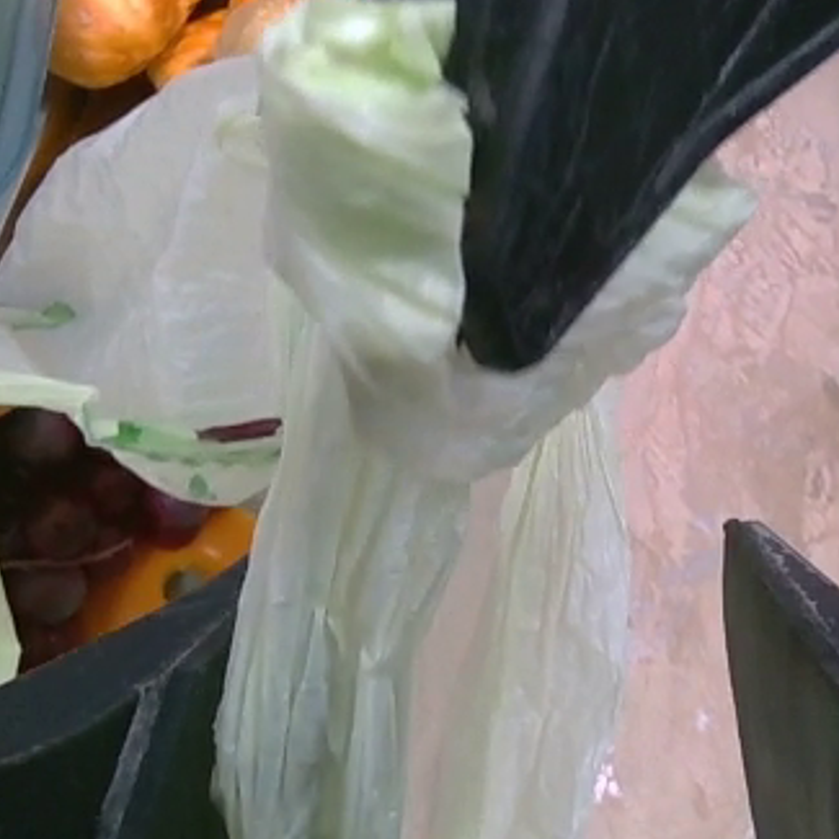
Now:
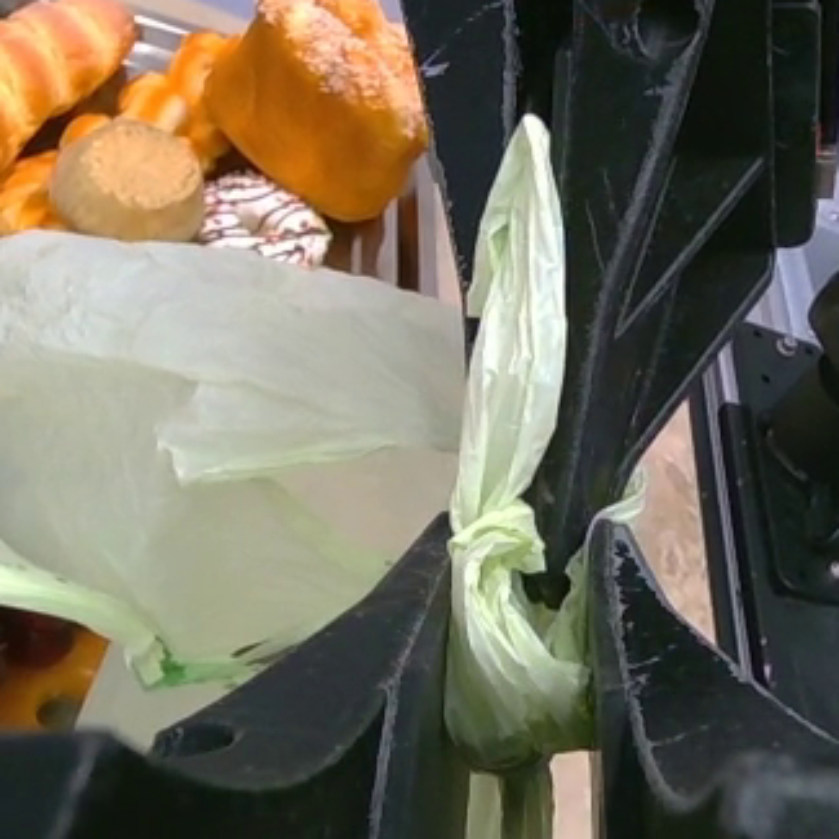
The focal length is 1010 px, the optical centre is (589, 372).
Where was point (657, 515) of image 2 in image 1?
[807, 432]
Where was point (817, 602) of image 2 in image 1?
out of view
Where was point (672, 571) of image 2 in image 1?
[816, 495]
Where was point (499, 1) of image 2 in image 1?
moved
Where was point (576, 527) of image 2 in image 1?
moved
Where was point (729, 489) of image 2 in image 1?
out of view
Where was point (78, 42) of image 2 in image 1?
out of view
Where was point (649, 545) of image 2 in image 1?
[795, 465]
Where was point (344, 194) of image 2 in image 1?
hidden
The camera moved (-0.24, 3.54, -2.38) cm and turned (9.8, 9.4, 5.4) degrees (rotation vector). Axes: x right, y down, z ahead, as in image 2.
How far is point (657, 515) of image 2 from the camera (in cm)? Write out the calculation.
Same point in image 1: (807, 432)
Lens distortion: small
With the camera's turn undone = (807, 432) rotated by (-9.8, -9.4, -5.4) degrees = (654, 592)
Parallax in y = 592 - 515 = 77 px
Pixels from centre = 592 - 372 = 220 px
Depth = (focal length * move down - pixels from centre * move ahead) / parallax = (1010 * 3.54 - 220 * (-2.38)) / 77 = (3575.4 - (-523.6)) / 77 = 4099 / 77 = 53.2 cm
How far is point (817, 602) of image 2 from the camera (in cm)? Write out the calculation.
Same point in image 1: out of view, so can't triangulate
Depth: about 52.7 cm
